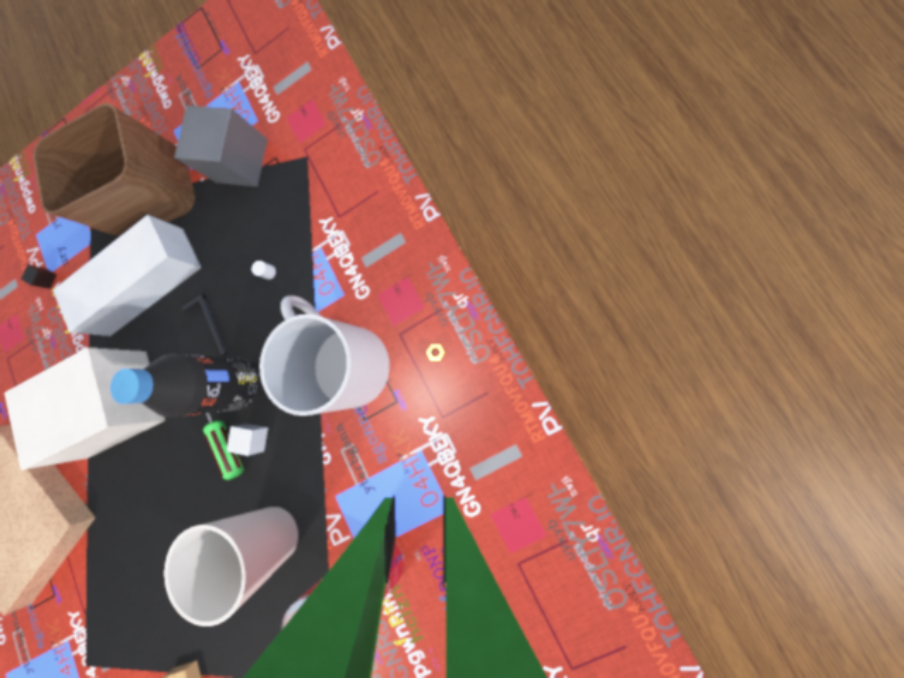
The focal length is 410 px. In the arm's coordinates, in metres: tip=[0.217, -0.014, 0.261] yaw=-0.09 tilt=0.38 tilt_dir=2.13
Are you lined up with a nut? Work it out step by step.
Nut: at (431, 351)
Going straight down, the gripper lands at: (498, 429)
Error right in the image ≈ -0.069 m
Error up in the image ≈ 0.079 m
Image right, in the arm's axes = (cos(yaw), sin(yaw)) = (cos(-0.09), sin(-0.09)) = (0.996, -0.090)
Image up, in the arm's axes = (-sin(yaw), cos(yaw)) = (0.090, 0.996)
Move = error right × image right + error up × image up = -0.069 × (0.996, -0.090) + 0.079 × (0.090, 0.996) = (-0.062, 0.085) m
Goal = tip + move = (0.217, -0.014) + (-0.062, 0.085) = (0.155, 0.071) m
Distance to move = √((-0.062)² + 0.085²) = 0.105 m
Lined up (within 0.02 m)? 0.105 ≥ 0.02, so no
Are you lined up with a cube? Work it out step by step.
Cube: at (247, 439)
Going straight down, the gripper lands at: (498, 429)
Error right in the image ≈ -0.271 m
Error up in the image ≈ -0.015 m
Image right, in the arm's axes = (cos(yaw), sin(yaw)) = (cos(-0.09), sin(-0.09)) = (0.996, -0.090)
Image up, in the arm's axes = (-sin(yaw), cos(yaw)) = (0.090, 0.996)
Move = error right × image right + error up × image up = -0.271 × (0.996, -0.090) + (-0.015) × (0.090, 0.996) = (-0.271, 0.009) m
Goal = tip + move = (0.217, -0.014) + (-0.271, 0.009) = (-0.054, -0.005) m
Distance to move = √((-0.271)² + 0.009²) = 0.271 m
Lined up (within 0.02 m)? 0.271 ≥ 0.02, so no
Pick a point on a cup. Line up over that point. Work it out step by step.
Cup: at (216, 564)
Going straight down, the gripper lands at: (498, 429)
Error right in the image ≈ -0.282 m
Error up in the image ≈ -0.137 m
Image right, in the arm's axes = (cos(yaw), sin(yaw)) = (cos(-0.09), sin(-0.09)) = (0.996, -0.090)
Image up, in the arm's axes = (-sin(yaw), cos(yaw)) = (0.090, 0.996)
Move = error right × image right + error up × image up = -0.282 × (0.996, -0.090) + (-0.137) × (0.090, 0.996) = (-0.293, -0.111) m
Goal = tip + move = (0.217, -0.014) + (-0.293, -0.111) = (-0.076, -0.125) m
Distance to move = √((-0.293)² + (-0.111)²) = 0.313 m
Lined up already (within 0.02 m)? 0.313 ≥ 0.02, so no
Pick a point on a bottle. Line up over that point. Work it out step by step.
Bottle: at (191, 384)
Going straight down, the gripper lands at: (498, 429)
Error right in the image ≈ -0.273 m
Error up in the image ≈ 0.045 m
Image right, in the arm's axes = (cos(yaw), sin(yaw)) = (cos(-0.09), sin(-0.09)) = (0.996, -0.090)
Image up, in the arm's axes = (-sin(yaw), cos(yaw)) = (0.090, 0.996)
Move = error right × image right + error up × image up = -0.273 × (0.996, -0.090) + 0.045 × (0.090, 0.996) = (-0.268, 0.069) m
Goal = tip + move = (0.217, -0.014) + (-0.268, 0.069) = (-0.051, 0.055) m
Distance to move = √((-0.268)² + 0.069²) = 0.277 m
Lined up already (within 0.02 m)? 0.277 ≥ 0.02, so no
